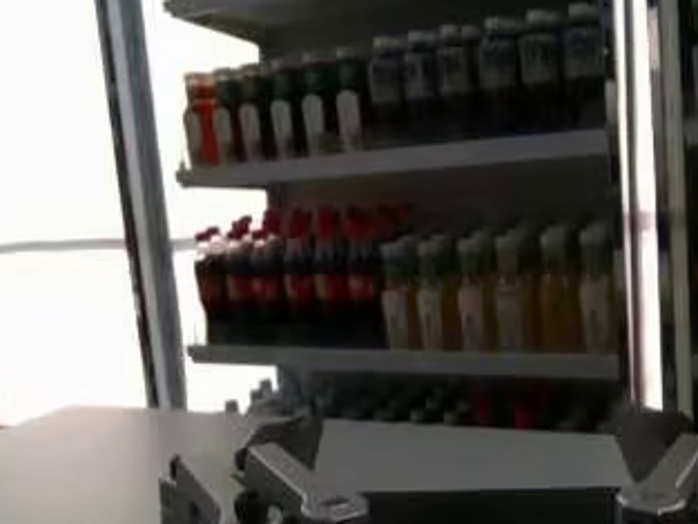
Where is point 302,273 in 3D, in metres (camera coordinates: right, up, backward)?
(-0.083, -0.021, -1.428)

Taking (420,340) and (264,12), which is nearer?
(420,340)

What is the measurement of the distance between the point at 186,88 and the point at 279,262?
0.409m

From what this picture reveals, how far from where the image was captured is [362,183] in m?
1.723

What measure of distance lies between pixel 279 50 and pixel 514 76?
76.8 centimetres

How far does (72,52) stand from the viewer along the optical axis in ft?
8.378

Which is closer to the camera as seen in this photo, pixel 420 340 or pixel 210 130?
pixel 420 340

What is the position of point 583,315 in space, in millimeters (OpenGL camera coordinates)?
(380, -87, -1158)

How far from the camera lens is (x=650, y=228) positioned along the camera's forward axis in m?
0.979

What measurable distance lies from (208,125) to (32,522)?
100.8cm

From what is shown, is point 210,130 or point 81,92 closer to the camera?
point 210,130

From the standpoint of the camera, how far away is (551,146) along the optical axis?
114.5cm

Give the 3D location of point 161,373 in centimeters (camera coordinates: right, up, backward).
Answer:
(-37.1, -22.5, -155.8)

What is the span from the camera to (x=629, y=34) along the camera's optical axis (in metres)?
0.953

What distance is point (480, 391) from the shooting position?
135.1cm

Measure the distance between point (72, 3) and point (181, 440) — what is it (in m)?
2.115

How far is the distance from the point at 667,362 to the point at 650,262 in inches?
6.70

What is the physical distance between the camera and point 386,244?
1374 millimetres

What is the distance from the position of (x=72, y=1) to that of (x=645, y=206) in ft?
7.043

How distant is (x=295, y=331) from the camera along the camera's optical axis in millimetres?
1473

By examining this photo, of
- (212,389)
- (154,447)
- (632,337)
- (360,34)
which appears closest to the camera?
(154,447)

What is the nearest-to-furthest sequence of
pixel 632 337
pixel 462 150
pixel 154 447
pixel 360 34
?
pixel 154 447, pixel 632 337, pixel 462 150, pixel 360 34

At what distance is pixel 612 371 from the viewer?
3.701 feet
